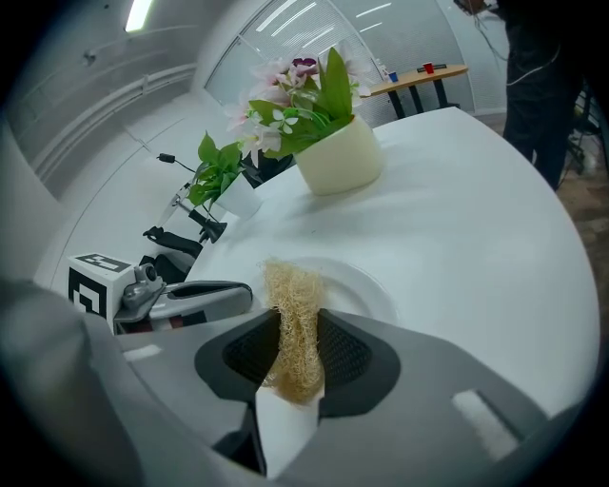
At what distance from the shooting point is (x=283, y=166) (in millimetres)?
2242

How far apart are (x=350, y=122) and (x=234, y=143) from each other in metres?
0.305

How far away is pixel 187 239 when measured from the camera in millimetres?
1361

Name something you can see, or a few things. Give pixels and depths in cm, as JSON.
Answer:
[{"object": "plate", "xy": [373, 285], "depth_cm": 10.4}, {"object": "scrubber", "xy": [288, 319], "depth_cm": 9.6}]

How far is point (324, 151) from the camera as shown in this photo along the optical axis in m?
0.157

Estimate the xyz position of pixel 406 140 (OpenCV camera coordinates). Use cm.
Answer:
(16.6, -16.2, 17.4)

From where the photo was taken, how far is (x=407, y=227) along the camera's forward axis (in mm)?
111

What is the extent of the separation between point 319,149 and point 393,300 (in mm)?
174

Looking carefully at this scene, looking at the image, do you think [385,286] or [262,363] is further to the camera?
[385,286]

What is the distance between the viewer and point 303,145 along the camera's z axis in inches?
6.38

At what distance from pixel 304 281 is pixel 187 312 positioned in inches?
4.15

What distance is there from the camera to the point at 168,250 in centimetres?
133.0

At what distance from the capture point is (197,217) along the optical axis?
441 mm

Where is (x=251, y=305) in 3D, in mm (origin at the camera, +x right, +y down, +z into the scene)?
(-65, 82, 167)

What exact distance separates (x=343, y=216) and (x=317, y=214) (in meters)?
0.046

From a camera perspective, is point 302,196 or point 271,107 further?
point 302,196

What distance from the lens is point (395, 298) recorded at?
0.293ft

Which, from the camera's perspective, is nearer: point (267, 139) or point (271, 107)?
point (271, 107)
